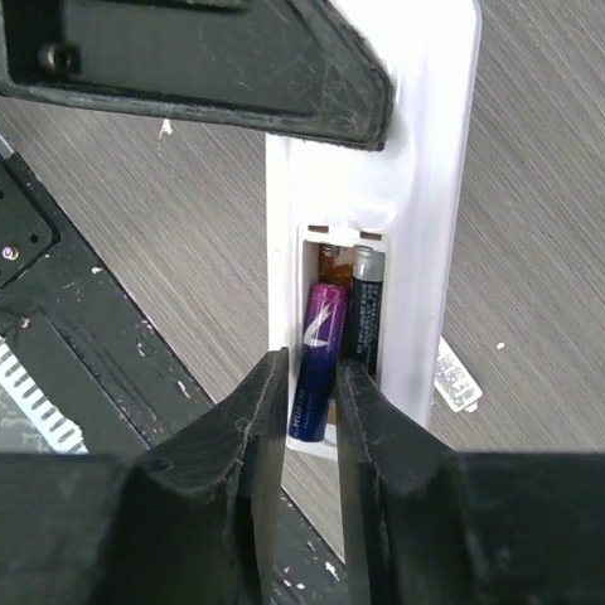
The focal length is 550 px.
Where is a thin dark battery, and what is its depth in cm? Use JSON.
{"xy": [367, 284], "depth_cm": 13.8}
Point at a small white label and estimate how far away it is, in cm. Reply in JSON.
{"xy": [456, 385], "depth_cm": 37.7}
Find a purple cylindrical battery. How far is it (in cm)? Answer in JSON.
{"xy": [327, 309], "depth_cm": 14.2}
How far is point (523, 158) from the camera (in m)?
0.36
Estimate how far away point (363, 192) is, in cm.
12.8
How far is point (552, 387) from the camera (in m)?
0.38
